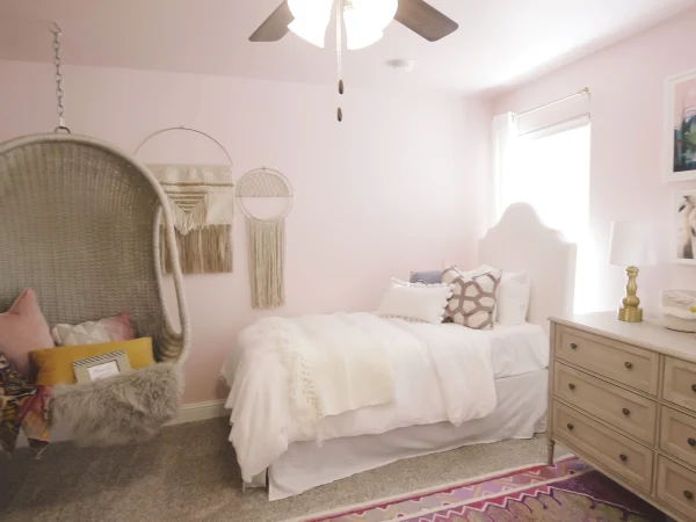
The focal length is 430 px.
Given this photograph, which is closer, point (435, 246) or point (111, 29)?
point (111, 29)

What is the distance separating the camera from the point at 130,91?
3064 millimetres

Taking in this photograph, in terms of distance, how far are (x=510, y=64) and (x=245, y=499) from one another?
121 inches

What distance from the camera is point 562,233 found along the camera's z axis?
2759mm

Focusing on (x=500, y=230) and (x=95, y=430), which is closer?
(x=95, y=430)

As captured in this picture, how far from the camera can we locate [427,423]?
7.89 feet

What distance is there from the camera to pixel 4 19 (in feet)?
7.56

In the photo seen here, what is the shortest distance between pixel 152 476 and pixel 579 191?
3202 millimetres

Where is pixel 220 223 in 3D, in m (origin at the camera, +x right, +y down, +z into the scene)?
(-0.91, -0.27, 3.23)

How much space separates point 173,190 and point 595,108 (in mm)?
2885

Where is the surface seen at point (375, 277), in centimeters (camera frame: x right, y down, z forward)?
(24, 14, 362)

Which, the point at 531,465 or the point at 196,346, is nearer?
the point at 531,465

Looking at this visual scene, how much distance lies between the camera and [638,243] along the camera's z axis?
216 cm

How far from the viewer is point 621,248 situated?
2185 mm

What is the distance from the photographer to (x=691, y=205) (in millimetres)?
2088

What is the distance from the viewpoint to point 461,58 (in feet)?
9.09

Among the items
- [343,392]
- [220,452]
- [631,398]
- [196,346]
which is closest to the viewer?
[631,398]

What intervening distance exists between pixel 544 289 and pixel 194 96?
9.11 ft

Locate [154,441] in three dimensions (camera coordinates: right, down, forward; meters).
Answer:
(-1.23, 1.16, 2.89)

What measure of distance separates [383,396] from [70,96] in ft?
9.11

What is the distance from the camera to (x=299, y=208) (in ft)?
11.2

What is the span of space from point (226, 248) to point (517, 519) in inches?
97.3

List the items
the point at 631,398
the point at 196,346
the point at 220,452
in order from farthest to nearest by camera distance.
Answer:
the point at 196,346 → the point at 220,452 → the point at 631,398
